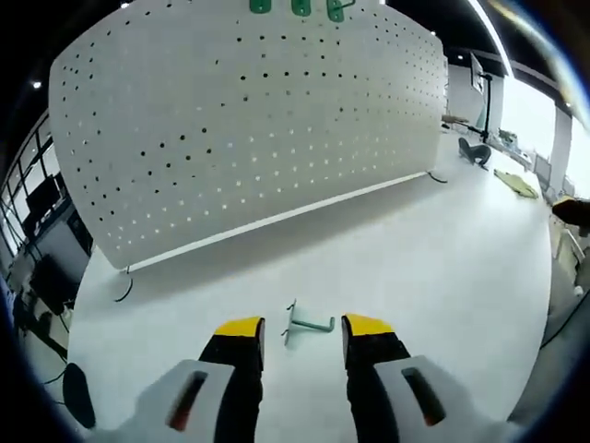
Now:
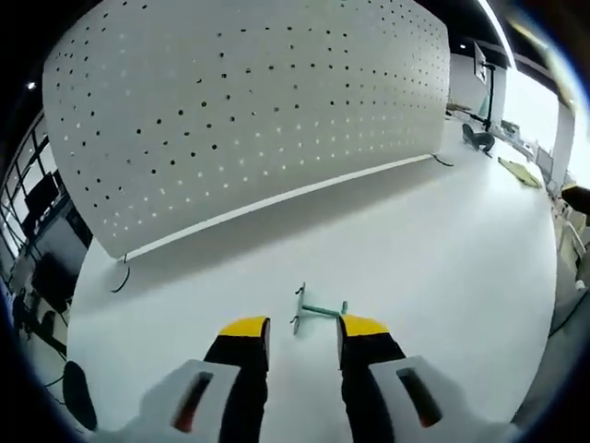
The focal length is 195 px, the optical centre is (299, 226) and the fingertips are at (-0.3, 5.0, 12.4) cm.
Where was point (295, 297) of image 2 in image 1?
[286, 312]
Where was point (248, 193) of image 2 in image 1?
[245, 214]
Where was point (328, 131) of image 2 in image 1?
[322, 154]
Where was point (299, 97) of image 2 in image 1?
[293, 122]
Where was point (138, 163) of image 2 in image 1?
[142, 183]
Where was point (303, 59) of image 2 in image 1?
[298, 85]
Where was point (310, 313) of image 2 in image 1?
[299, 327]
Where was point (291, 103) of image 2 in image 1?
[286, 129]
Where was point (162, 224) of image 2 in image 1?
[164, 240]
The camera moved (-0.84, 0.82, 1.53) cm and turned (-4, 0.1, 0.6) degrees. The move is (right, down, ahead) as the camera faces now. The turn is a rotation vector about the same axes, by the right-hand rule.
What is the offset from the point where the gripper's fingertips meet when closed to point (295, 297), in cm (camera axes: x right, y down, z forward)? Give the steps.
Same point in image 1: (286, 312)
Lens distortion: small
With the camera's turn undone = (286, 312) rotated by (4, -0.1, -0.6) degrees = (287, 296)
Parallax in x = 287 − 295 = -8 px, too small to triangulate
Depth ≈ 16.6 cm
Right of the camera ≈ -0.4 cm
Down from the camera ≈ 6.4 cm
Offset = (right, down, depth) − fingertips = (-0.4, 6.4, 16.6) − (-0.3, 5.0, 12.4) = (-0.1, 1.4, 4.2) cm
Between the fingers? no
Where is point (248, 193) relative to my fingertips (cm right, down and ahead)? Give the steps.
Same point in image 1: (245, 214)
Lens distortion: small
With the camera's turn undone = (245, 214) rotated by (4, -0.1, -0.6) degrees = (244, 201)
Parallax in y = 201 − 193 = 8 px, too small to triangulate
Depth ≈ 24.7 cm
Right of the camera ≈ -6.7 cm
Down from the camera ≈ -4.3 cm
Offset = (right, down, depth) − fingertips = (-6.7, -4.3, 24.7) − (-0.3, 5.0, 12.4) = (-6.4, -9.3, 12.3) cm
Between the fingers? no
